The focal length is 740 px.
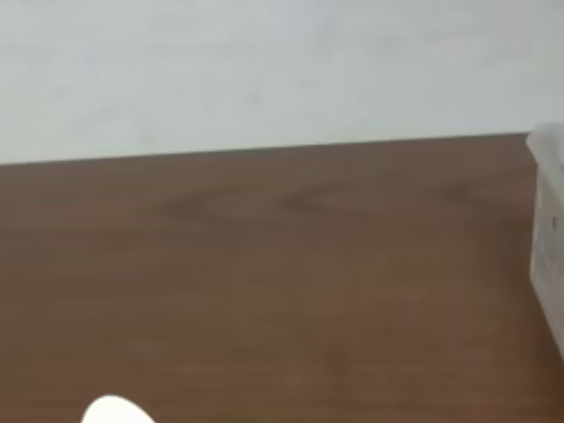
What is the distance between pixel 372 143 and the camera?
0.632 meters

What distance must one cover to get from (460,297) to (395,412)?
10.7 cm

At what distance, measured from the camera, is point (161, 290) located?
0.442m

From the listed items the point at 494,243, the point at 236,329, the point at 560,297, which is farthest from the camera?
the point at 494,243

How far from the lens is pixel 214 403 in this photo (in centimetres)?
35.1

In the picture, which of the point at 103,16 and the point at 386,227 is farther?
the point at 103,16

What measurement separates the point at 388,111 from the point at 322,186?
105 millimetres

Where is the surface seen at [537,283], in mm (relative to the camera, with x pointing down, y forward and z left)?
(42, 422, -145)

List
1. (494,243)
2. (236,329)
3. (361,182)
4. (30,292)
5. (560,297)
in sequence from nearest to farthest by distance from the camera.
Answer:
(560,297) → (236,329) → (30,292) → (494,243) → (361,182)

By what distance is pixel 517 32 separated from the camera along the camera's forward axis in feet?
1.959

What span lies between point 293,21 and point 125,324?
0.286 m

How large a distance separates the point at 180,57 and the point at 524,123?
0.962ft

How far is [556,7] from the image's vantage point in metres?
0.589

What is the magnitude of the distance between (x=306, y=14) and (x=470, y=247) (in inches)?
8.86

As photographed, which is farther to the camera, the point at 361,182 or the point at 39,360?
the point at 361,182

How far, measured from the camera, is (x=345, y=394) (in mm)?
356

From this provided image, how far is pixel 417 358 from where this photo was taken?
38.0 centimetres

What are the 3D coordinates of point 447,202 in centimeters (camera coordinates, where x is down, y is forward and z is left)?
(-0.6, 53.2, -11.7)

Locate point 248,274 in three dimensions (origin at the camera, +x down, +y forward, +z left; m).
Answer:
(0.040, 0.455, 0.021)

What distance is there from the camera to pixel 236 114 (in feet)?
2.008

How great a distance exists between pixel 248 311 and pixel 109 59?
0.874ft

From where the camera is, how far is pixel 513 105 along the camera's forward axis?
0.627m

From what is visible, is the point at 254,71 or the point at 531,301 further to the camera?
the point at 254,71
